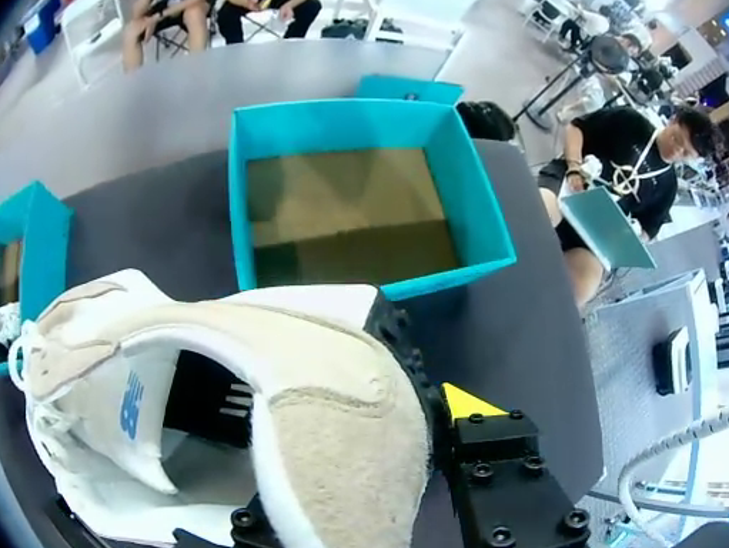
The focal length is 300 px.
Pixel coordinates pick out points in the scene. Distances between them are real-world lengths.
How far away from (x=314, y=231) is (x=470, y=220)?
10.31 inches

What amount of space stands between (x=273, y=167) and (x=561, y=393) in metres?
0.748

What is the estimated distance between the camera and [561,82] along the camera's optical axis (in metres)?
2.040

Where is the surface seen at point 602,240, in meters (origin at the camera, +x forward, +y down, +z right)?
(0.804, -0.122, 0.827)

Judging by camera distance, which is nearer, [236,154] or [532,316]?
[236,154]

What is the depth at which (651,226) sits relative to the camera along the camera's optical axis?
0.824m

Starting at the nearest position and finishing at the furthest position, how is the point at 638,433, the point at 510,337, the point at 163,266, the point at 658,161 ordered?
the point at 163,266, the point at 510,337, the point at 658,161, the point at 638,433

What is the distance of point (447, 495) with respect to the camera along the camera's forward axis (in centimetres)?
41.6

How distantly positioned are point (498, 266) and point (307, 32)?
1.763m

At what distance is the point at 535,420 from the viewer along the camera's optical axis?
492mm

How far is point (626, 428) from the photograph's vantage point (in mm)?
1449

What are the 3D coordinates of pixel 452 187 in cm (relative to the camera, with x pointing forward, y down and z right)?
(51.3, -15.9, 15.8)

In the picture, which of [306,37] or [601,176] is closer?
[601,176]

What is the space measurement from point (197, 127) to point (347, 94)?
622 millimetres

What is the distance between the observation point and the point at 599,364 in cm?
151.7

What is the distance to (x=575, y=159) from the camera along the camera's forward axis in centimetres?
91.7

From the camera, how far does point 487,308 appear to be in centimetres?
53.0

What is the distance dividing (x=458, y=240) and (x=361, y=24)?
147.9cm

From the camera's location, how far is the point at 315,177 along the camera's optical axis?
0.506 metres

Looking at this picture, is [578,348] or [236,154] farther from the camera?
[578,348]

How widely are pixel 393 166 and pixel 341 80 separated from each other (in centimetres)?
54.7

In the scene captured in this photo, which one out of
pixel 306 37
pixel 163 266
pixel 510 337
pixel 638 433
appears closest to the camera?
pixel 163 266

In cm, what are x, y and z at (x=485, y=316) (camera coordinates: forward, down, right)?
(52.5, 8.0, 22.5)
